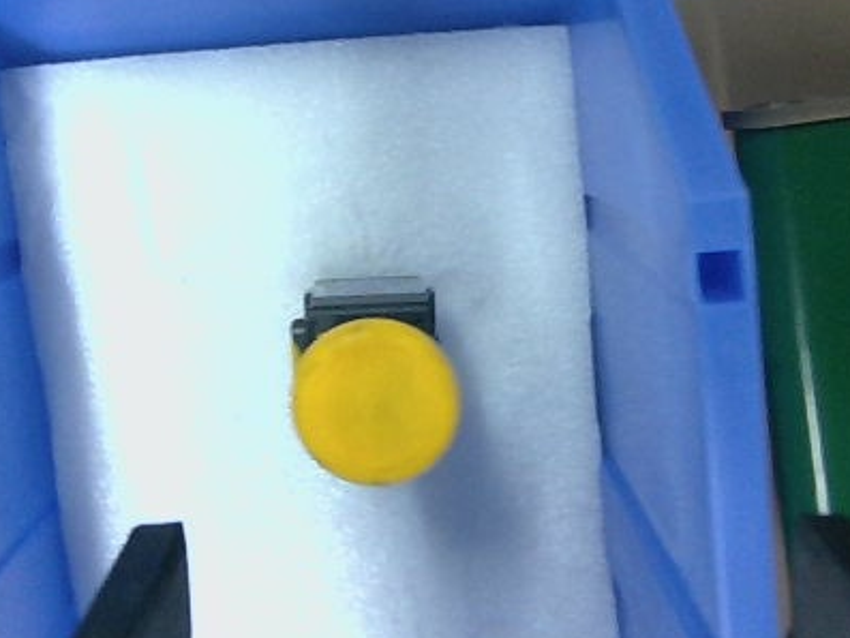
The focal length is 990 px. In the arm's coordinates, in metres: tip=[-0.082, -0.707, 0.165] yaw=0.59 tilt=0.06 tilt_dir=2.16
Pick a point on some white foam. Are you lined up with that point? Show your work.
White foam: pixel (193, 187)
Going straight down, the gripper lands at: (464, 429)
Error right in the picture ≈ -0.075 m
Error up in the picture ≈ 0.053 m
Picture right, in the arm's axes = (cos(yaw), sin(yaw)) = (cos(0.59), sin(0.59)) = (0.831, 0.556)
Picture up, in the arm's axes = (-sin(yaw), cos(yaw)) = (-0.556, 0.831)
Move = error right · picture right + error up · picture up = -0.075 · (0.831, 0.556) + 0.053 · (-0.556, 0.831) = (-0.092, 0.002) m
Target = tip + move = (-0.082, -0.707) + (-0.092, 0.002) = (-0.174, -0.705) m
Length of the move = √((-0.092)² + 0.002²) = 0.092 m
Lined up (within 0.02 m)? 0.092 ≥ 0.02, so no
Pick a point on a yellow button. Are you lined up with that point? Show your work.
Yellow button: pixel (380, 395)
Going straight down, the gripper lands at: (464, 429)
Error right in the picture ≈ -0.018 m
Error up in the picture ≈ 0.009 m
Picture right, in the arm's axes = (cos(yaw), sin(yaw)) = (cos(0.59), sin(0.59)) = (0.831, 0.556)
Picture up, in the arm's axes = (-sin(yaw), cos(yaw)) = (-0.556, 0.831)
Move = error right · picture right + error up · picture up = -0.018 · (0.831, 0.556) + 0.009 · (-0.556, 0.831) = (-0.020, -0.003) m
Target = tip + move = (-0.082, -0.707) + (-0.020, -0.003) = (-0.102, -0.710) m
Length of the move = √((-0.020)² + (-0.003)²) = 0.02022 m
Lined up (within 0.02 m)? 0.02022 ≥ 0.02, so no
